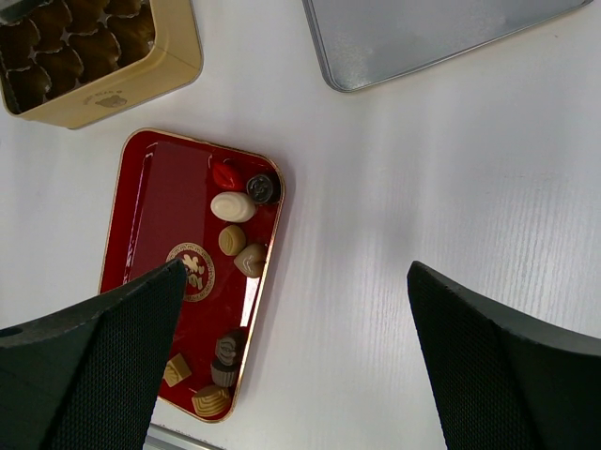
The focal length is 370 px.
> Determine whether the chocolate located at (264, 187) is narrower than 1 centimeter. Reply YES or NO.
NO.
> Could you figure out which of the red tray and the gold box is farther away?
Of the red tray and the gold box, the one farther from the camera is the red tray.
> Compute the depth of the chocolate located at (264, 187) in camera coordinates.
The distance between the lens and the chocolate located at (264, 187) is 29.4 centimeters.
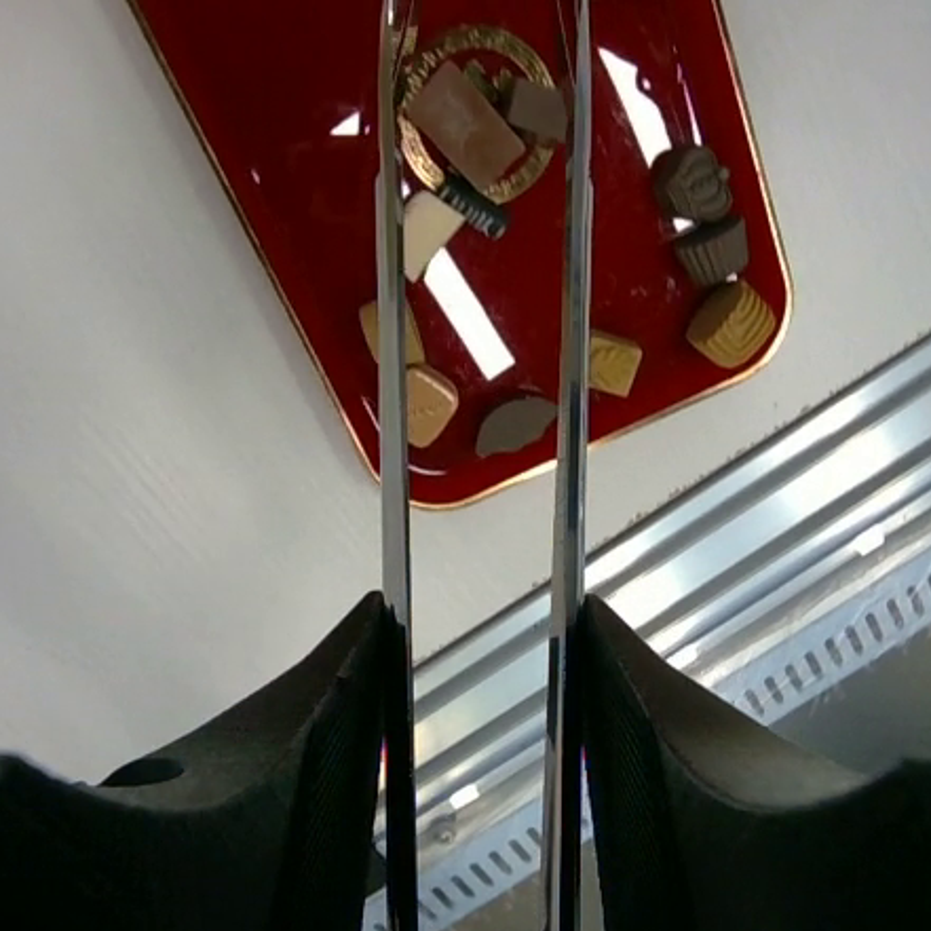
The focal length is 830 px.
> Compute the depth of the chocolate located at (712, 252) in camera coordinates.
The distance between the lens and the chocolate located at (712, 252) is 28.9 centimeters.
